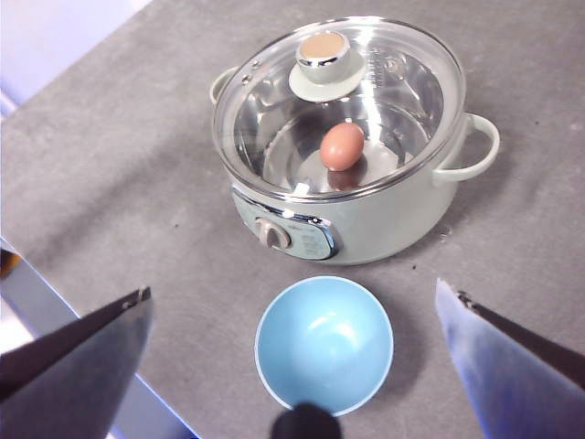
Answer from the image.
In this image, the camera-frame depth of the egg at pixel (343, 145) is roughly 42.9 centimeters.
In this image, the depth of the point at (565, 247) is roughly 40.8 centimeters.
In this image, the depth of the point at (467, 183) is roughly 47.2 centimeters.
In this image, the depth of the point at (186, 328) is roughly 45.1 centimeters.
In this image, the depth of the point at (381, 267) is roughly 44.0 centimeters.
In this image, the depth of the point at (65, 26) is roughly 129.0 centimeters.
